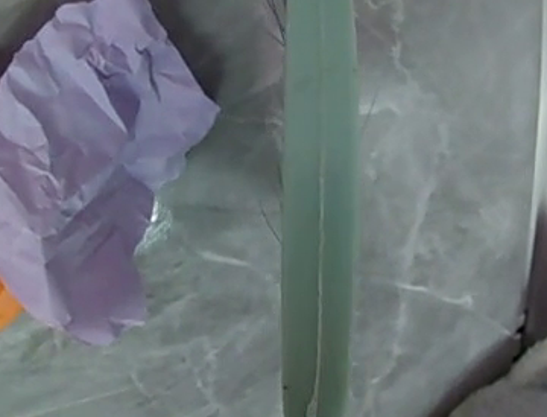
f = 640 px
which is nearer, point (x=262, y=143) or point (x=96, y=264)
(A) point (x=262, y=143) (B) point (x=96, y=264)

(B) point (x=96, y=264)

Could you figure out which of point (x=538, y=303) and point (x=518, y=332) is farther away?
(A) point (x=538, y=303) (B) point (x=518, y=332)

(A) point (x=538, y=303)

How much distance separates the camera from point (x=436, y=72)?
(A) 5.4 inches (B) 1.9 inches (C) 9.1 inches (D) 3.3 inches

(C) 9.1 inches

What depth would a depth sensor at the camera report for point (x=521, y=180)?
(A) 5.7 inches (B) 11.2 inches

(B) 11.2 inches

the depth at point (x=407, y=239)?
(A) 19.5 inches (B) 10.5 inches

(B) 10.5 inches

